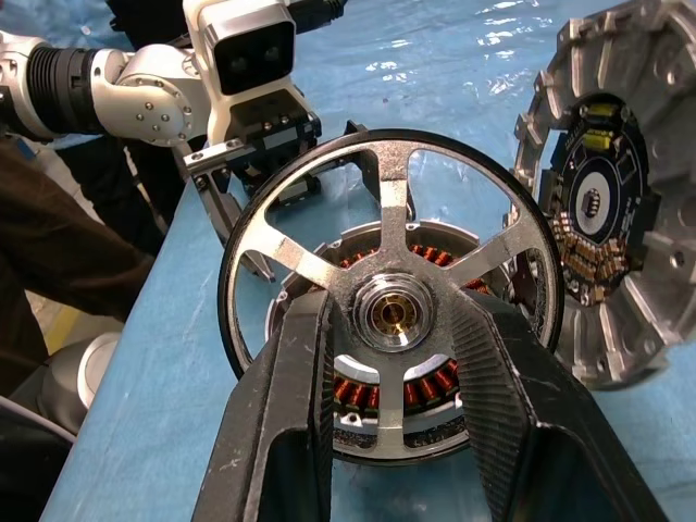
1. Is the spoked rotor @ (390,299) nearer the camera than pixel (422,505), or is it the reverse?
Closer: the spoked rotor @ (390,299)
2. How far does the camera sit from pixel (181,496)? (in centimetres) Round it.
The depth is 17 cm.
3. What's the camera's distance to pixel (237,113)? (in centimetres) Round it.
Roughly 23 cm from the viewpoint.
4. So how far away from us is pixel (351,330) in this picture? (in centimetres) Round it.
About 10 cm.
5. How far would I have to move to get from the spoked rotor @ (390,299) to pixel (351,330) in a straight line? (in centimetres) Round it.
roughly 1 cm
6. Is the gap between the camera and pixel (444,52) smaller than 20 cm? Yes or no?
No.
